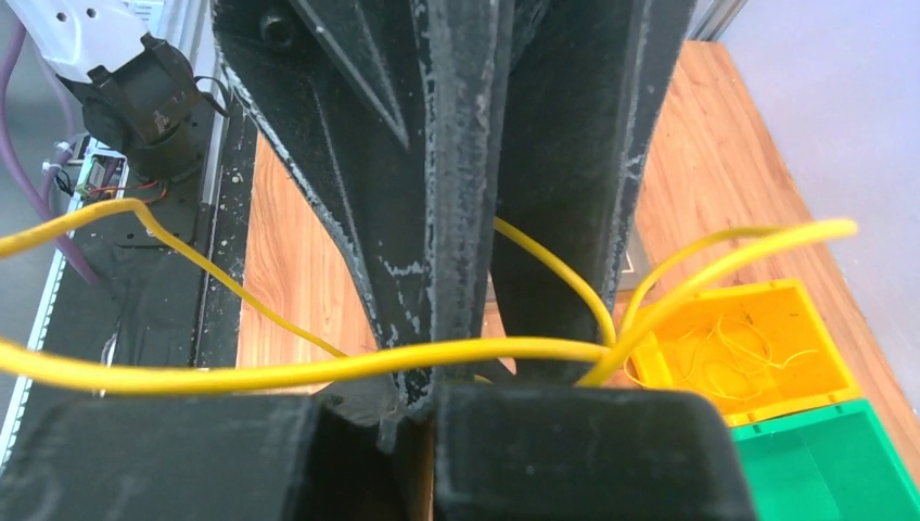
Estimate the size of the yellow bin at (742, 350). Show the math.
Real span: about 18.5 cm
Edge pixels: (639, 378), (828, 333)
Apparent span = sqrt((828 - 639)^2 + (378 - 333)^2) = 194 px
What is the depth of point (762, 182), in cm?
63.0
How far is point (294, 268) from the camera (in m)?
0.47
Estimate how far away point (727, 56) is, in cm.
74.5
